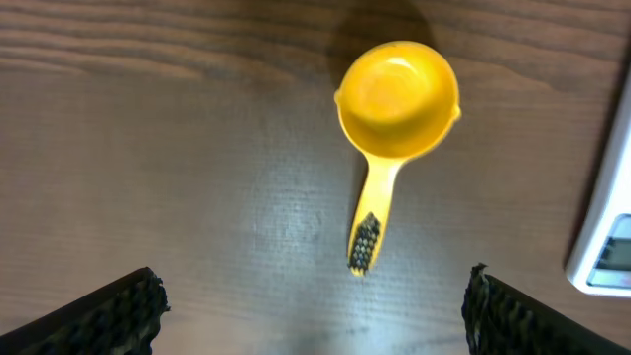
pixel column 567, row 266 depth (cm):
22.3
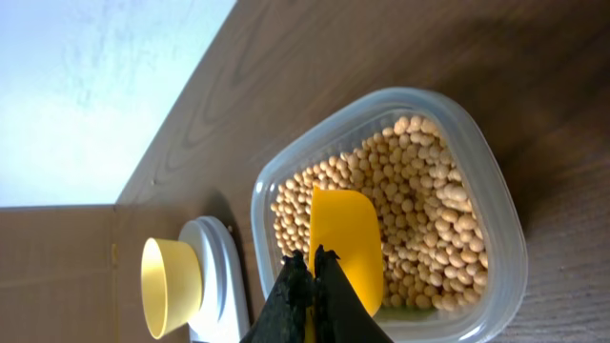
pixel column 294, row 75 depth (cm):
31.6
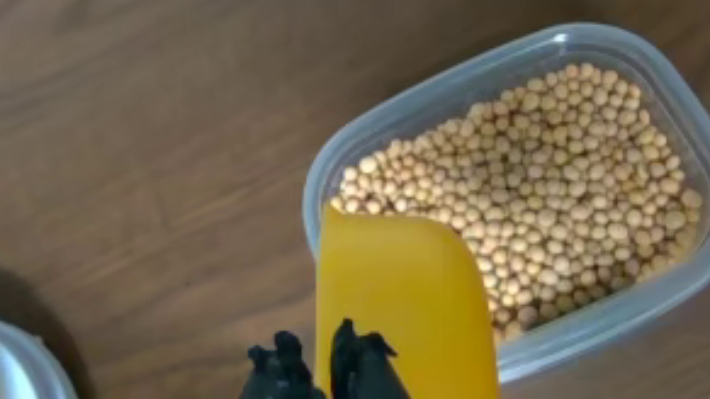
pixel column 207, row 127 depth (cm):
43.5
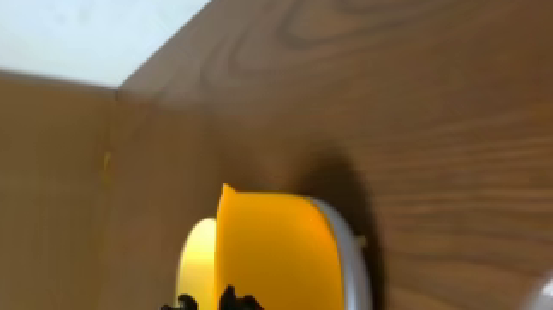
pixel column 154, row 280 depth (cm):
76.1
